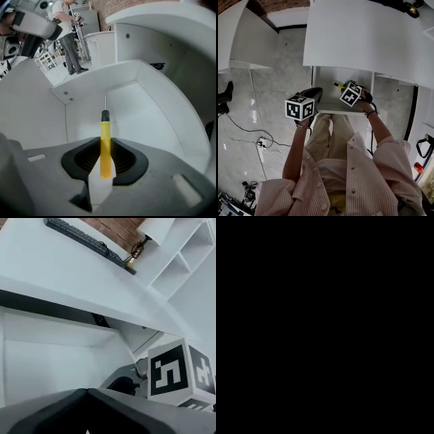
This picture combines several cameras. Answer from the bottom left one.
Input: Kindly provide the distance between the lamp at [157, 230] and the keyboard at [79, 237]. Give it in millimeters.
Output: Around 402 mm.
Input: Which lies at the greater depth: the keyboard at [79, 237] or the lamp at [157, 230]?
Output: The lamp.
Input: Depth to the surface at [193, 229], please. Give it in millimeters.
Output: Around 615 mm.
